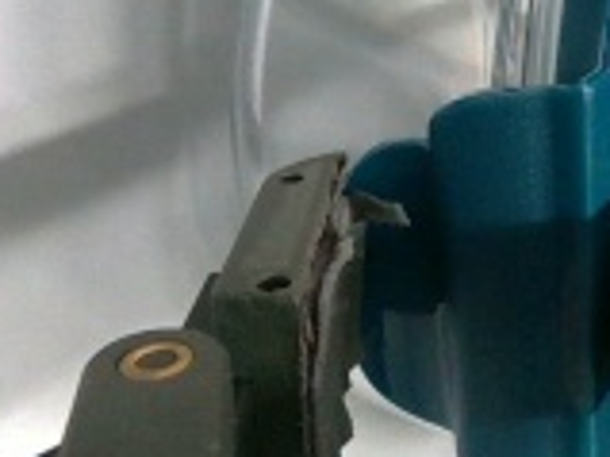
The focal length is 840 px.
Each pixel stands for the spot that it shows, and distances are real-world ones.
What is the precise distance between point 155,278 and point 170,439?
0.093 meters

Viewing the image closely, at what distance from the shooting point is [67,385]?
13.8 cm

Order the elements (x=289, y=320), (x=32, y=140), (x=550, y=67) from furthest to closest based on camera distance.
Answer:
(x=32, y=140) > (x=550, y=67) > (x=289, y=320)

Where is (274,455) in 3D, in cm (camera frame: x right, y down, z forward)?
(-0.3, 2.1, 7.8)

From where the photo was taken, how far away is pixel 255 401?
77 millimetres

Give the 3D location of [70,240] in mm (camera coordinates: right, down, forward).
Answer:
(-39, 2, 146)

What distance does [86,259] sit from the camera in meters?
0.146

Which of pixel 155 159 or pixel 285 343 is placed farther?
pixel 155 159

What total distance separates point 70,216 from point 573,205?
8.9 centimetres

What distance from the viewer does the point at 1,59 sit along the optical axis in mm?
146

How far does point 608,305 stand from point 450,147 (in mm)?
27

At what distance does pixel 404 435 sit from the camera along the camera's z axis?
0.605 ft

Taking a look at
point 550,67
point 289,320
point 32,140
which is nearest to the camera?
point 289,320

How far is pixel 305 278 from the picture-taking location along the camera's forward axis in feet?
0.260

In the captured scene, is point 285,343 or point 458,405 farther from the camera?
point 458,405

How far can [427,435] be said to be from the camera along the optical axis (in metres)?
0.189

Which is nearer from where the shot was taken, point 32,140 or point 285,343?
point 285,343

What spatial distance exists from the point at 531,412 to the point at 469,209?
26 millimetres

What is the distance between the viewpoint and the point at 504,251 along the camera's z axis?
0.094 meters

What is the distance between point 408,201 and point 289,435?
1.47 inches

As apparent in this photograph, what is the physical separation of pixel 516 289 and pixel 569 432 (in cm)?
1.9

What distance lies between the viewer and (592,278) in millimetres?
93

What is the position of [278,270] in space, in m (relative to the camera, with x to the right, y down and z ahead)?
(-0.002, 0.004, 0.080)
